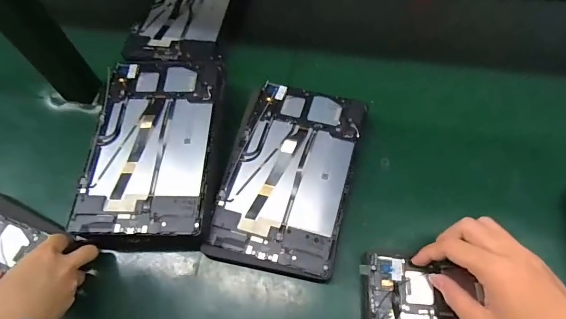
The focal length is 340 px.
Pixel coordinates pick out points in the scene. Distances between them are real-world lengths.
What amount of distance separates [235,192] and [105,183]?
15.2 centimetres

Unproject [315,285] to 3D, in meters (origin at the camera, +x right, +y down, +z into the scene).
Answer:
(0.038, 0.146, 0.384)

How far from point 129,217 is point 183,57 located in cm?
27.0

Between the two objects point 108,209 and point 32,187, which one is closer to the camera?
point 108,209

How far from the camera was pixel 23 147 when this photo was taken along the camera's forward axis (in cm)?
50.6

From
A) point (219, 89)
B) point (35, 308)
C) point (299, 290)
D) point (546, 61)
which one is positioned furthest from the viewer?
point (546, 61)

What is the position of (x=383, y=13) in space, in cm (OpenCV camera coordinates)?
(19.5, -28.0, 67.6)

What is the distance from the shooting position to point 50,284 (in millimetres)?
332

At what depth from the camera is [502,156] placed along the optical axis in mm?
435

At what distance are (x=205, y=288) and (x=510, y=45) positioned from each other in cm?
66.9

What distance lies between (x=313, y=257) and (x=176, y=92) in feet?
0.911

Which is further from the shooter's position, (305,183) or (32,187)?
(32,187)

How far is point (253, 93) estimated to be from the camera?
0.489 m

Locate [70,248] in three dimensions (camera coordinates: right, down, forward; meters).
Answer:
(-0.237, 0.100, 0.379)

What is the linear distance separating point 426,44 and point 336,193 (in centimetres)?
43.9

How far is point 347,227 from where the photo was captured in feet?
1.354

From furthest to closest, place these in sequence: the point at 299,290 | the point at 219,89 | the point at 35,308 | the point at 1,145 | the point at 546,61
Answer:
the point at 546,61, the point at 1,145, the point at 219,89, the point at 299,290, the point at 35,308

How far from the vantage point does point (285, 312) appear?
1.241ft

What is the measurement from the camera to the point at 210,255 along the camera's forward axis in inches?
15.44

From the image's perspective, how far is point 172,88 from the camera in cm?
46.4

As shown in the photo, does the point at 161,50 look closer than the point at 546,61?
Yes

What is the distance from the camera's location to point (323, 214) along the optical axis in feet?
1.303

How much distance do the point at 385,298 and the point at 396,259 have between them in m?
0.044
